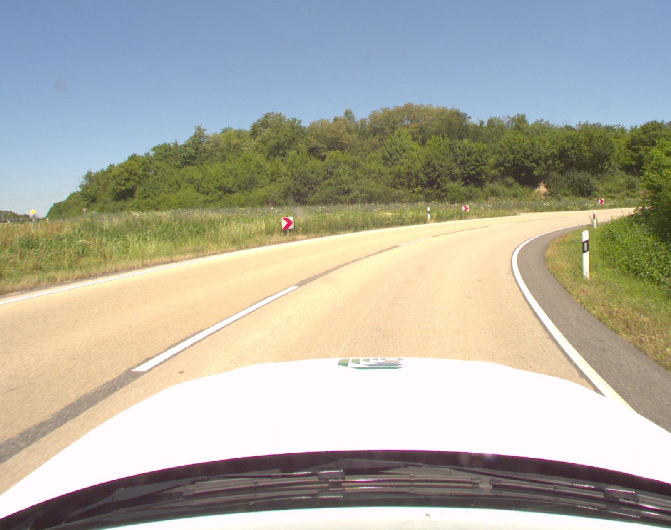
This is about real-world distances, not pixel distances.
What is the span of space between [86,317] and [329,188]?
200ft

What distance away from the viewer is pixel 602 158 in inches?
2416

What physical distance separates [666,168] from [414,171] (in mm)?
53687

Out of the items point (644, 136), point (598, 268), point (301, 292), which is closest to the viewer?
point (301, 292)

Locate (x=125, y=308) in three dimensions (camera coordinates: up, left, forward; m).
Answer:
(-0.56, 2.91, 6.03)

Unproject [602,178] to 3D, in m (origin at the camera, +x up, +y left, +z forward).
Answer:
(13.56, -43.21, 60.80)

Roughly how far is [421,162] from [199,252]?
5721 centimetres

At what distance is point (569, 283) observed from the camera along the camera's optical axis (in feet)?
25.4

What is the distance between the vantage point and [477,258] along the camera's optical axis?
11.1 m

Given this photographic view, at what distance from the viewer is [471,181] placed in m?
66.3

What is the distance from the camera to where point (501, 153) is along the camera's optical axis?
66601 mm

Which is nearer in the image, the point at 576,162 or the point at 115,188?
the point at 576,162

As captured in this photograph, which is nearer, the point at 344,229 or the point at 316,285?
the point at 316,285

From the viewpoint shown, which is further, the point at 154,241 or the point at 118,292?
the point at 154,241

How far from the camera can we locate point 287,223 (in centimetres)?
1776

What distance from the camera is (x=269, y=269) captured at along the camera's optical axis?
940 centimetres

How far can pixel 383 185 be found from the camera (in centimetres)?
6451

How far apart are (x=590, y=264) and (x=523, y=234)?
892 cm

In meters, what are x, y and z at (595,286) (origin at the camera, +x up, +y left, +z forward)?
(-0.40, -4.90, 7.39)

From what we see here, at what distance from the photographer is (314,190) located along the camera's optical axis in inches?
2586

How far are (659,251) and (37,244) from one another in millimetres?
16378

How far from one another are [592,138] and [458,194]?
934 inches

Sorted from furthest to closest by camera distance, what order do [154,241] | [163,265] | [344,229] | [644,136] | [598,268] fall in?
[644,136] → [344,229] → [154,241] → [163,265] → [598,268]
